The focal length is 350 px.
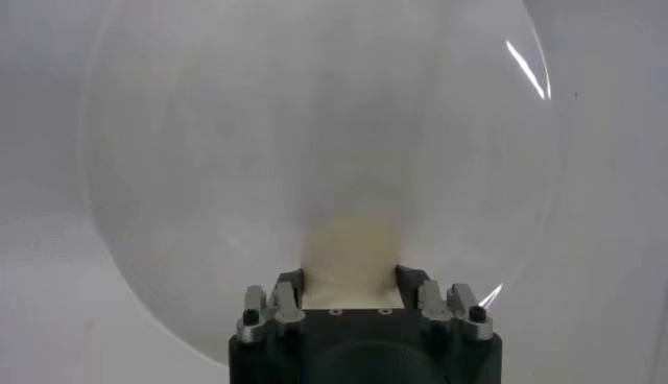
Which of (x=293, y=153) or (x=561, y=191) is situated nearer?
(x=293, y=153)

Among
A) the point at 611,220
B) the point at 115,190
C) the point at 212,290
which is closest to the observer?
the point at 115,190

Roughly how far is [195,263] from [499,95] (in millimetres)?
241

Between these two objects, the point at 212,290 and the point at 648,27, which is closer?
the point at 212,290

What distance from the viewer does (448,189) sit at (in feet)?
0.847

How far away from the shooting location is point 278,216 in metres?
0.232

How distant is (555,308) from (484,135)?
0.590 feet

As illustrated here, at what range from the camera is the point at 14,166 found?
0.200 m

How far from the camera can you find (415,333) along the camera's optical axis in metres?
0.150

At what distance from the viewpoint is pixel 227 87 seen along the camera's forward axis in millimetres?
212

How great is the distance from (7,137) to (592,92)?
0.417 metres

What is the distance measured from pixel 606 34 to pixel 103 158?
0.381 metres

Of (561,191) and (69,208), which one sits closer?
(69,208)

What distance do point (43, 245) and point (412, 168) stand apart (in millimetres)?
245

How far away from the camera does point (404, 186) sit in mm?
251

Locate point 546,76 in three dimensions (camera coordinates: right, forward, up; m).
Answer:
(0.149, 0.242, 0.086)

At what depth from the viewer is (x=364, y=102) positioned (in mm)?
236

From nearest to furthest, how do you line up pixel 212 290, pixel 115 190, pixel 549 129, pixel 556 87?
pixel 115 190
pixel 212 290
pixel 549 129
pixel 556 87

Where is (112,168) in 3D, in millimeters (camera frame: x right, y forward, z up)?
(-129, 195, 17)

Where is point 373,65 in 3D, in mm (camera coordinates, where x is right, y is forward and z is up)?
(25, 233, 90)

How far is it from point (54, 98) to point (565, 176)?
37.3 centimetres

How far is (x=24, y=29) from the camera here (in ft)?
0.632

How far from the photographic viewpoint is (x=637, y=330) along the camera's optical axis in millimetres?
340
